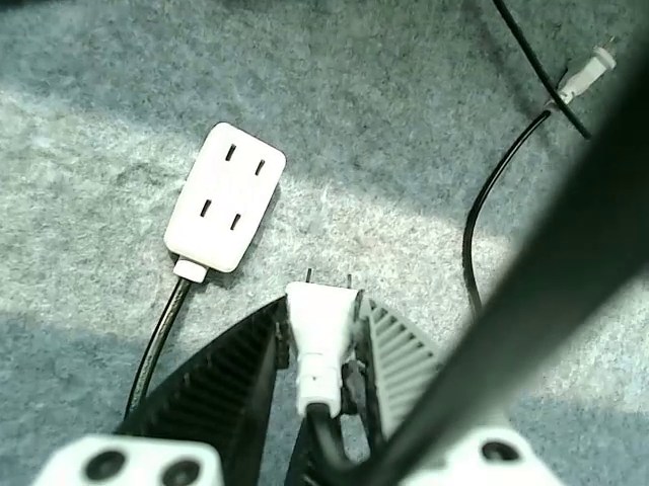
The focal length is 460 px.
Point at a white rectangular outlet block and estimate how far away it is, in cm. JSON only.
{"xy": [224, 198], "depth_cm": 19.0}
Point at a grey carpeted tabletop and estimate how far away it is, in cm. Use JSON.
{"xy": [426, 131], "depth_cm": 22.5}
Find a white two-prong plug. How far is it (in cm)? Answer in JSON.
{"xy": [319, 328], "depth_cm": 12.9}
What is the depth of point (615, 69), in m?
0.272
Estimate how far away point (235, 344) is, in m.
0.108
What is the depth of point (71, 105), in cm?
16.5
